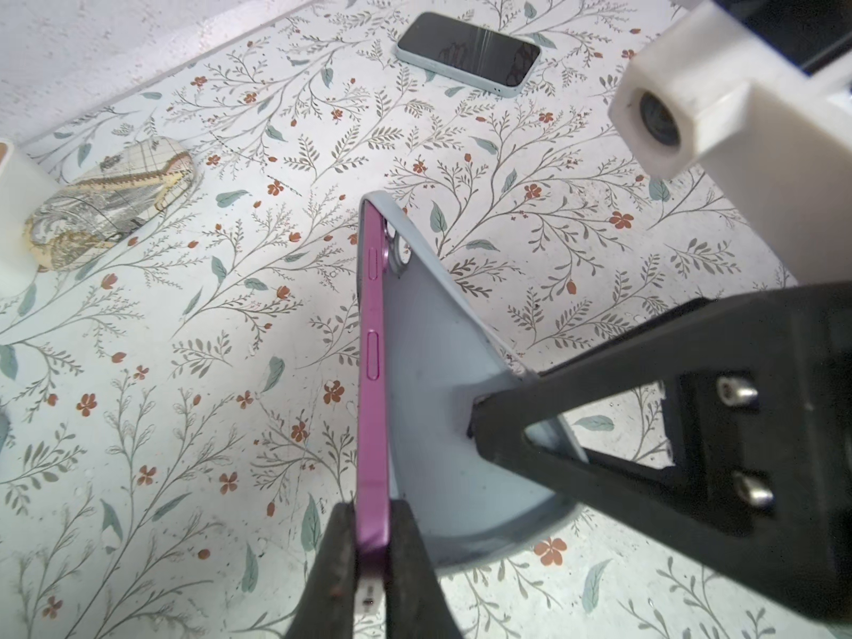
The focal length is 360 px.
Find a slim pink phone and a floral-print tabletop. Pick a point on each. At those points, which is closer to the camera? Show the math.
Slim pink phone: at (373, 387), depth ≈ 10.4 cm
Floral-print tabletop: at (111, 331), depth ≈ 30.5 cm
Comparison: 10.4 < 30.5
Answer: slim pink phone
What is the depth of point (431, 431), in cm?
13.2
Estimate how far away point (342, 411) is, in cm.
26.3
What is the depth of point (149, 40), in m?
0.43
